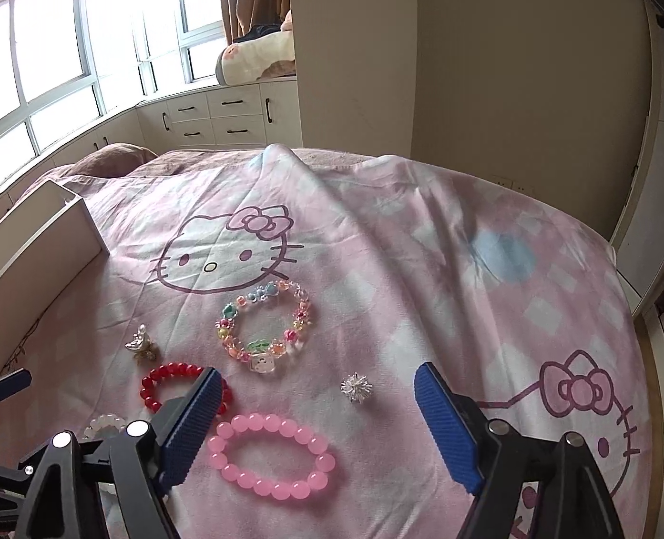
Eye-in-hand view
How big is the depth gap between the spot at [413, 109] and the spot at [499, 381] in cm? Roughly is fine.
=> 60
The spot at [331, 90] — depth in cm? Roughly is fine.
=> 80
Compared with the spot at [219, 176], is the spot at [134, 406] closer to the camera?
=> yes
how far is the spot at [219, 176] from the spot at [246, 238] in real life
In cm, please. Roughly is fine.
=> 18
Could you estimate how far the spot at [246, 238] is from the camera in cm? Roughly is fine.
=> 30
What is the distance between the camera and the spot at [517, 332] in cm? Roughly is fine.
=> 20
